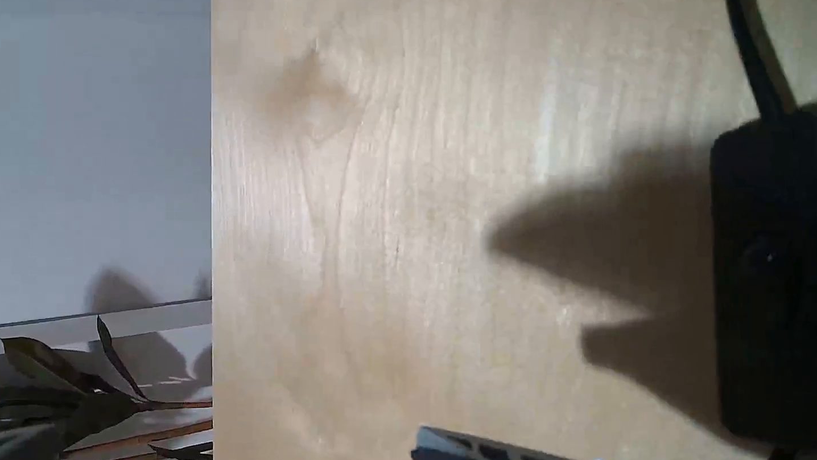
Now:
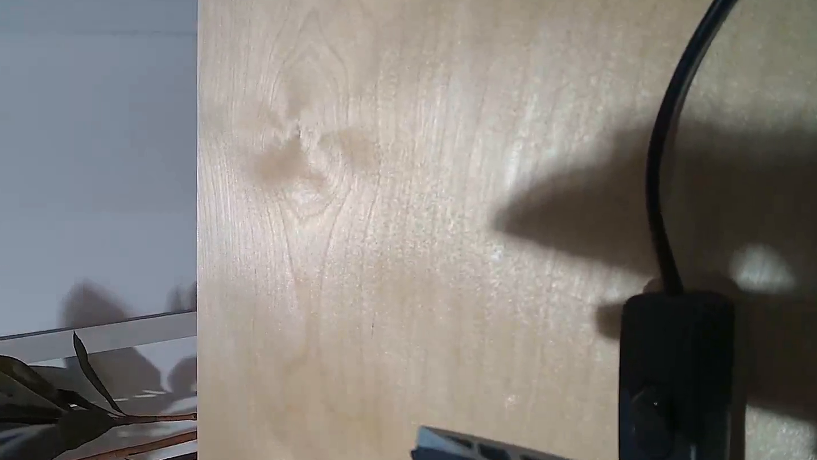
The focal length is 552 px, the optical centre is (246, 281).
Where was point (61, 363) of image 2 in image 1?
[85, 347]
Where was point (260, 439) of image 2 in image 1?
[275, 402]
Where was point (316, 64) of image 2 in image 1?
out of view
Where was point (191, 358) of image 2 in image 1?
[215, 345]
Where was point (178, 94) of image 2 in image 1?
[204, 76]
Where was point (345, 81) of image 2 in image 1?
out of view
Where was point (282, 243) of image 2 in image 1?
[297, 175]
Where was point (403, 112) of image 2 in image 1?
out of view
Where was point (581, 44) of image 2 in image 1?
out of view
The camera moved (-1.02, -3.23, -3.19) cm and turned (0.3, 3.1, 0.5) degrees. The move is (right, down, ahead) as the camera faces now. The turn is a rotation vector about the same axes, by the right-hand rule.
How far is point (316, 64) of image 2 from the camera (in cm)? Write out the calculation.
Match in image 1: out of view, so can't triangulate
Estimated depth: about 26.6 cm
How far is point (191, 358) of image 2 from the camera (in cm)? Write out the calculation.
Match in image 1: (215, 345)
Lens distortion: small
Without the rotation = (215, 345) rotated by (-0.3, -3.1, -0.5) degrees = (185, 349)
Parallax in y = 349 - 358 = -9 px, too small to triangulate
Estimated depth: about 155.1 cm
